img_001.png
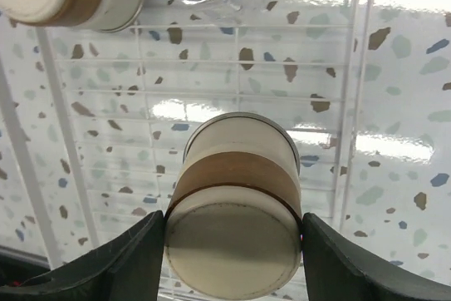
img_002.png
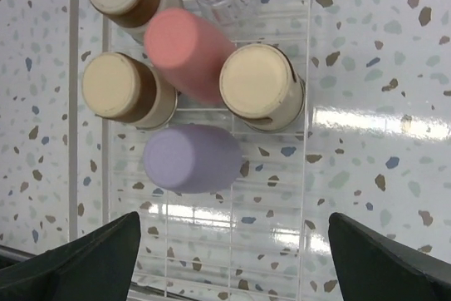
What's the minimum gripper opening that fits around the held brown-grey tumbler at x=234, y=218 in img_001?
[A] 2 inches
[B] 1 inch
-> A
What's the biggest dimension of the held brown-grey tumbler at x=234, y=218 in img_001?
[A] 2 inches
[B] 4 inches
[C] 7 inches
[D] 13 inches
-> B
